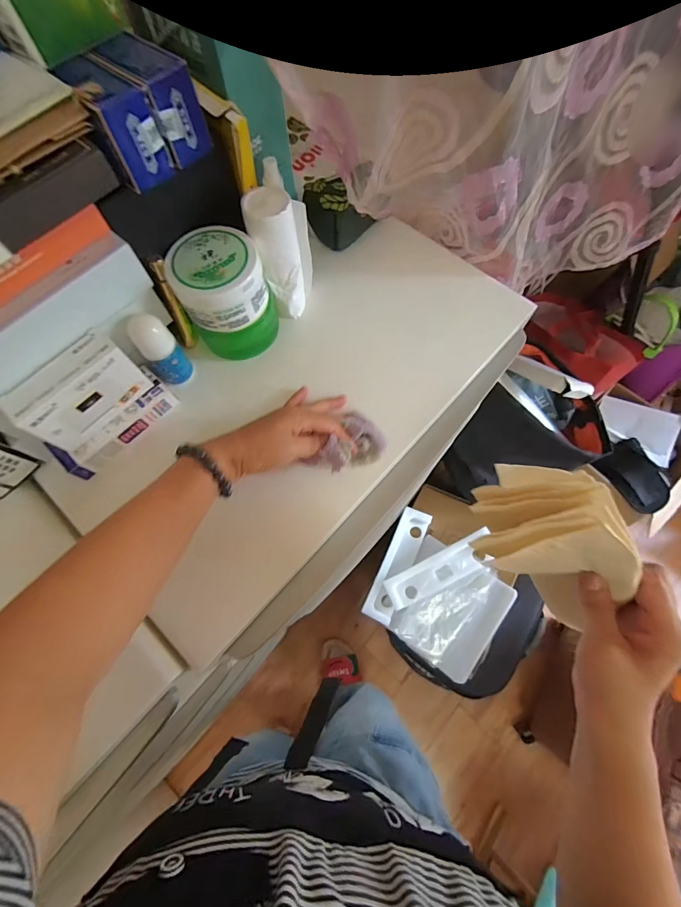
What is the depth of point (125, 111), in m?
0.28
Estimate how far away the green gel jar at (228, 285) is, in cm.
42.4
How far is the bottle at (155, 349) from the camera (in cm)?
41.3
